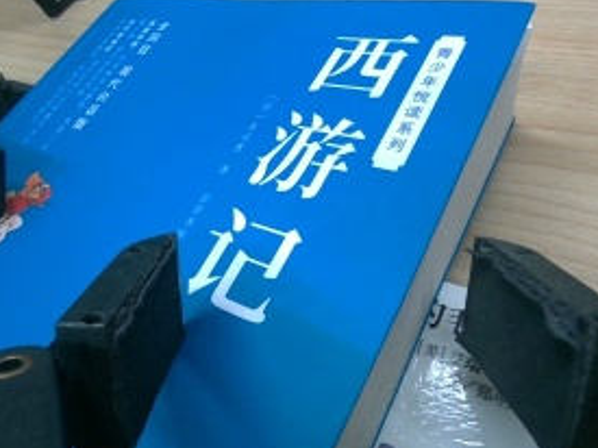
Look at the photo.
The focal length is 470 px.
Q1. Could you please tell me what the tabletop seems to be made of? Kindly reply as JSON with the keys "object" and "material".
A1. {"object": "tabletop", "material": "wood or a wood-look surface"}

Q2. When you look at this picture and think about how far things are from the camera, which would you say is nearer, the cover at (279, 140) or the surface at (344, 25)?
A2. cover at (279, 140)

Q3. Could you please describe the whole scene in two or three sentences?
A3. A thick blue book titled 西游记 in white characters lies at an angle on a light wood-grain surface. Two dark gripper fingers reach in from the left and right near the bottom of the view. Part of another printed item, pale grey with dark Chinese text, can be seen at the lower right.

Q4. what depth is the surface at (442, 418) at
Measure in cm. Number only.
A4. 10.9

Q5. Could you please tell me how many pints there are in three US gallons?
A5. There are 24 US pints in three US gallons.

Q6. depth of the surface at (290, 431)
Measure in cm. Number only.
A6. 7.3

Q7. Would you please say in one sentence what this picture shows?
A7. A thick blue book with large white Chinese characters on its cover lies on a light wood-grain table, with dark gripper fingers in the foreground.

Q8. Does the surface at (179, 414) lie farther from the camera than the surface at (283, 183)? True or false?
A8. False.

